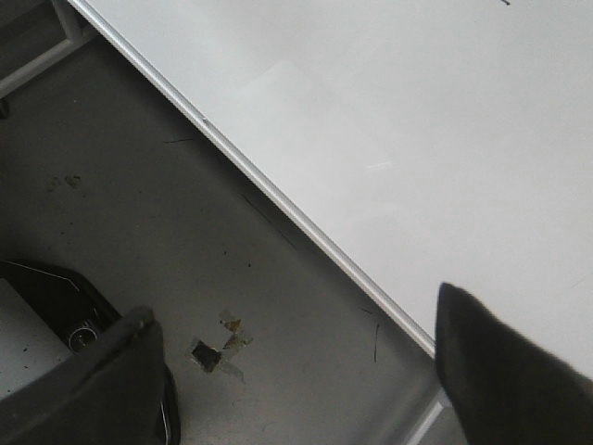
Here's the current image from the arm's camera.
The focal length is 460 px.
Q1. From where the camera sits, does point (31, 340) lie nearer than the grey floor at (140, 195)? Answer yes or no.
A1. Yes

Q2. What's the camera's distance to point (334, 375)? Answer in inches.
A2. 42.3 in

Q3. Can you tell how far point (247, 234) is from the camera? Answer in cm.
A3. 113.9 cm

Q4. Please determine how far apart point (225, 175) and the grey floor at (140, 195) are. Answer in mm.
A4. 213 mm

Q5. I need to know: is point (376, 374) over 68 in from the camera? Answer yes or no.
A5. No

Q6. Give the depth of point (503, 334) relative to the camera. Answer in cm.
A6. 9.1 cm

